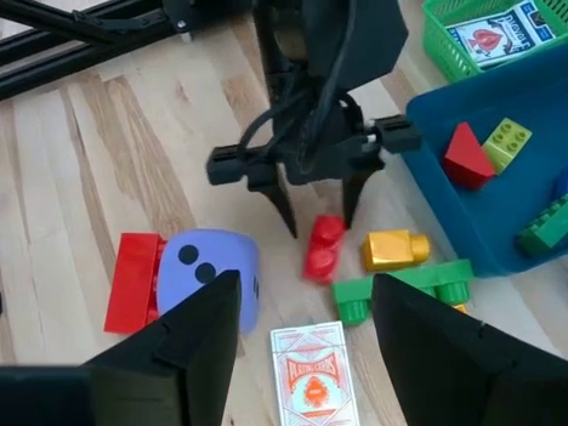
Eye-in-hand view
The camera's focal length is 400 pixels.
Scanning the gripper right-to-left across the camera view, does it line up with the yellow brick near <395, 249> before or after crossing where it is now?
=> before
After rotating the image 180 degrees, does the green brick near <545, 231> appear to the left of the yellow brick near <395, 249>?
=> yes
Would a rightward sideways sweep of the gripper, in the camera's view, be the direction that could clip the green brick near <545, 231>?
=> yes
